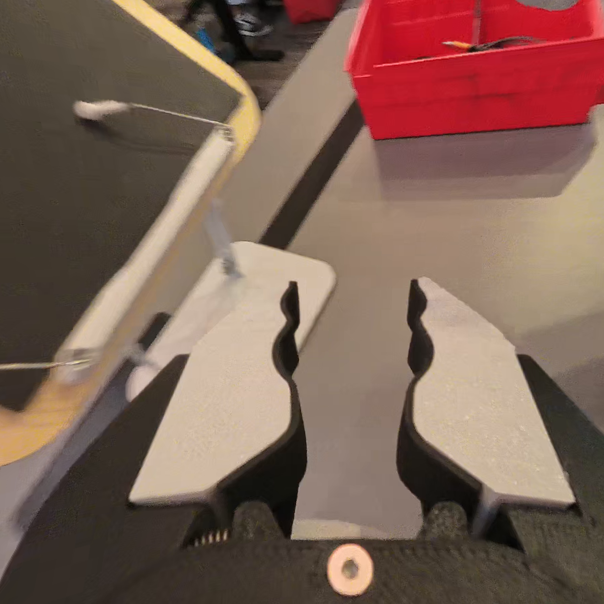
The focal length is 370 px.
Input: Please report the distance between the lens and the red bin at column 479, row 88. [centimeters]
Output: The camera is 40.8 cm from the red bin at column 479, row 88.
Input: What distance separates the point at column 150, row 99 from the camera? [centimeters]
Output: The depth is 30.0 cm.
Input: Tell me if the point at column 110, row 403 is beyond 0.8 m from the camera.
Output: no
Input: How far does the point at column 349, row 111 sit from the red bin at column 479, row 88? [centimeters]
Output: roughly 21.0 cm
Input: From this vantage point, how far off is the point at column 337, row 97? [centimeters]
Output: Depth: 59.3 cm.
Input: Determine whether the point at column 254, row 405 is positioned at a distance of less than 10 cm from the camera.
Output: yes
